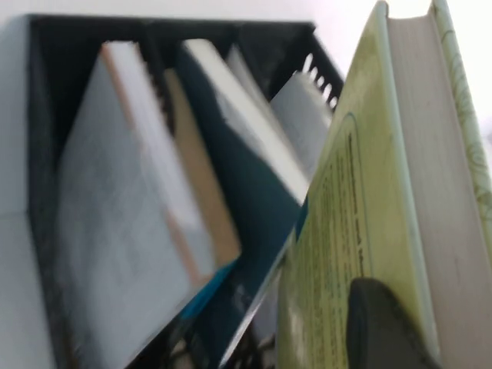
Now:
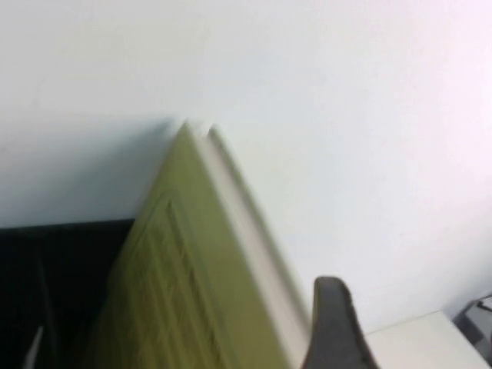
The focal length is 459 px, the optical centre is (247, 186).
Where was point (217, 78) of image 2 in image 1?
out of view
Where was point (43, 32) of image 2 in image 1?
out of view
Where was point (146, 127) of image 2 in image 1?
out of view
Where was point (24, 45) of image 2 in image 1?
out of view
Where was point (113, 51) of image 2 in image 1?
out of view
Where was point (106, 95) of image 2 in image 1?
out of view
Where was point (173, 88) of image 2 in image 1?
out of view
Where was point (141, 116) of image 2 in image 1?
out of view
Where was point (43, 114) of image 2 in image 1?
out of view
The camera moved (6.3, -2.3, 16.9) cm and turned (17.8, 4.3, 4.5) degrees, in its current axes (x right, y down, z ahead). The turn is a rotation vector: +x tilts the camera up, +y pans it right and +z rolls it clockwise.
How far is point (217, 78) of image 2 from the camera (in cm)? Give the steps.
In image 1: out of view, so can't triangulate
Estimated depth ≈ 25.4 cm
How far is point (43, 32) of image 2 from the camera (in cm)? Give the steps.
In image 1: out of view, so can't triangulate
Estimated depth ≈ 19.9 cm
